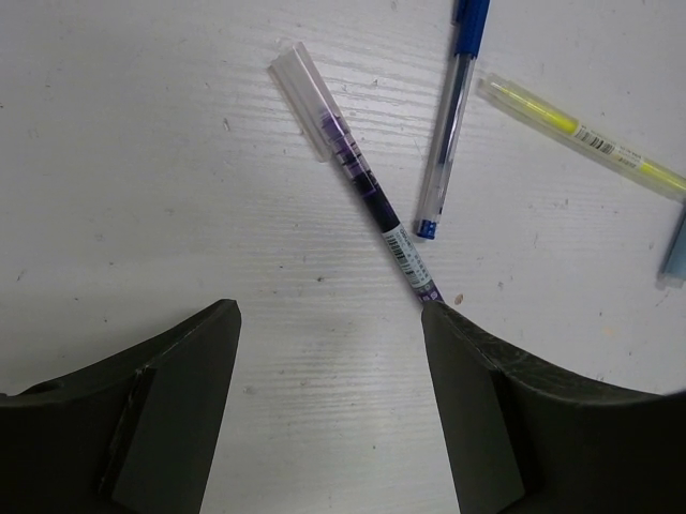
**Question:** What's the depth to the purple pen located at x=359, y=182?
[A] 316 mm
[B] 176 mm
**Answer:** B

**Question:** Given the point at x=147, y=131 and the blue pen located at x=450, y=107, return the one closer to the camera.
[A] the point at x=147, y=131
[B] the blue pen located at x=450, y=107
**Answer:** A

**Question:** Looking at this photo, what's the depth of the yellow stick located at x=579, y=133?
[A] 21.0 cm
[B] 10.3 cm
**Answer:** A

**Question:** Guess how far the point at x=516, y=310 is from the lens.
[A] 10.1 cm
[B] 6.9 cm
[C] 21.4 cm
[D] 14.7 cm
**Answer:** C

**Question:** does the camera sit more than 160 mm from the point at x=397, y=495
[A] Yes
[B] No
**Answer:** A

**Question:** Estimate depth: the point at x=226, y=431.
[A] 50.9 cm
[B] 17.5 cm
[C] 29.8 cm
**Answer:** B

